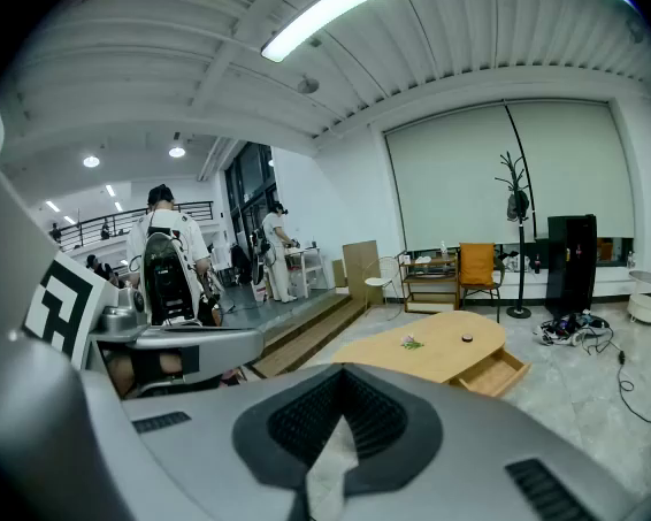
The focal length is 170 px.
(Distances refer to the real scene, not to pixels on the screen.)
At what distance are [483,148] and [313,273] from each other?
315.8cm

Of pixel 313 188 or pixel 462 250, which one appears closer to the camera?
pixel 462 250

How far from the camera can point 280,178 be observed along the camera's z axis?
3539 mm

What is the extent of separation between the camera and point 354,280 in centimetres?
275.1

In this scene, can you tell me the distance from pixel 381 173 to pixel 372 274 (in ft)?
4.83

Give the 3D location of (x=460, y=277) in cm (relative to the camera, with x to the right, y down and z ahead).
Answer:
(149.2, 16.8, 158.2)

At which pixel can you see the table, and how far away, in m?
(438, 350), 0.674 m

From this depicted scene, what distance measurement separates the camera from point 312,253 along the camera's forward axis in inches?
128.18

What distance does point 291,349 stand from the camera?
1.63 metres

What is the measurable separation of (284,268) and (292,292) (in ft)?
1.74

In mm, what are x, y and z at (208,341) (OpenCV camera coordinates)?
(-81, 53, 101)

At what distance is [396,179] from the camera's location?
225.9cm

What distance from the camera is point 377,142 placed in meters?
2.12

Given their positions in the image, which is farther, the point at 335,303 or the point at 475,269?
the point at 335,303

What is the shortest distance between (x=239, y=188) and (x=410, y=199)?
206.15 inches

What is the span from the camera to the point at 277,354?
5.124ft

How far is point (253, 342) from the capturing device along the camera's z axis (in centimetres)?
13.1

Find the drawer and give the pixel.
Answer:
(495, 374)

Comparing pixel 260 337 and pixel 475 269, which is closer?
pixel 260 337
